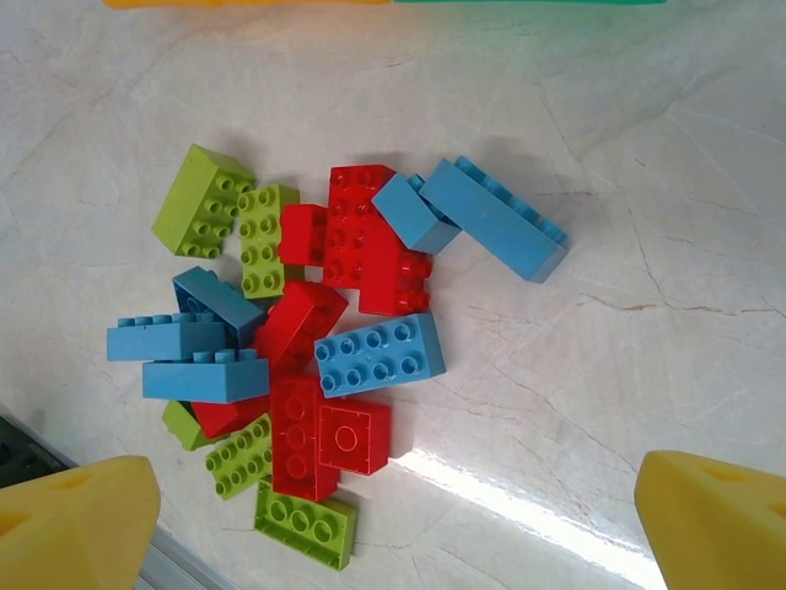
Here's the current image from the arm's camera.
- If a person described the lime brick seen at column 194, row 220 as being to the left of the blue brick seen at column 397, row 350 here, did they get it right?
- Yes.
- If you scanned the image starting at its right edge, which would you reach last, the blue brick seen at column 397, row 350 or the lime brick seen at column 194, row 220?
- The lime brick.
